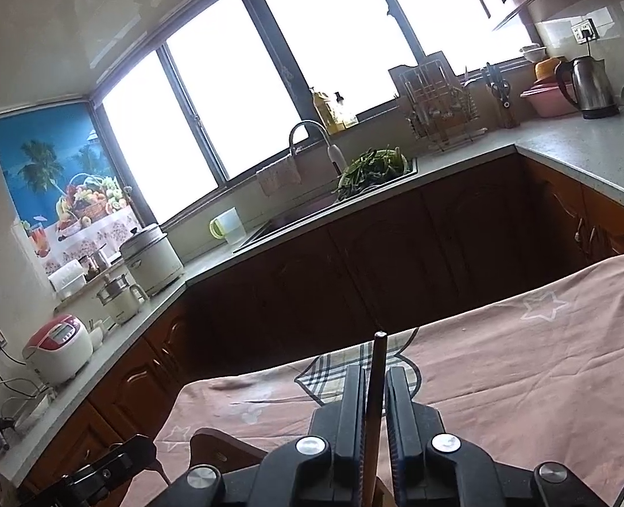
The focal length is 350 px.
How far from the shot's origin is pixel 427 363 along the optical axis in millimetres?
381

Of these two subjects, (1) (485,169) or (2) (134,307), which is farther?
(2) (134,307)

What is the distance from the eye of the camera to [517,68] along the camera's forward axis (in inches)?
49.39

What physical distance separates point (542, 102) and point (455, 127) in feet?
1.32

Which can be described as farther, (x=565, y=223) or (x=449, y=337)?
(x=565, y=223)

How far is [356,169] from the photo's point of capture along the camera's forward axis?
1.44 metres

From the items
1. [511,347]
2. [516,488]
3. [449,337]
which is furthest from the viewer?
[449,337]

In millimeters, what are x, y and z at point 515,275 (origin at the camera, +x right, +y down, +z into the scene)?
(729, 69, 1125)

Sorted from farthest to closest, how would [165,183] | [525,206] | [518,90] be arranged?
1. [165,183]
2. [518,90]
3. [525,206]

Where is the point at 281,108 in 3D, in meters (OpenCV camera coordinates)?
(-0.193, -0.823, 1.891)

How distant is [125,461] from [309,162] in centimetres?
166.6

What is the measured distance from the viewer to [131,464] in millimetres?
162

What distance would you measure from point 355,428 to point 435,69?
1.56 meters

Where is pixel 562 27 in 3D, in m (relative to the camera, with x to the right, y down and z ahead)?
(1.053, -1.071, 1.043)

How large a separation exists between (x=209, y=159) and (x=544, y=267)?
6.221ft

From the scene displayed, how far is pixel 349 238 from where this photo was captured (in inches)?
49.24

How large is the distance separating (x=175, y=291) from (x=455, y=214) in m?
1.16

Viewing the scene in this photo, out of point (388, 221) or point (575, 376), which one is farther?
point (388, 221)

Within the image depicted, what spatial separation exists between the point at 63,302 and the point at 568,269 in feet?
6.78

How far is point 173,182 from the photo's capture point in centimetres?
223.4

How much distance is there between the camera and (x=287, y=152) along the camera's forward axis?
1.92m

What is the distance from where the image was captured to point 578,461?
0.17 meters

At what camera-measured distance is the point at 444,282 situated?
1.22 meters
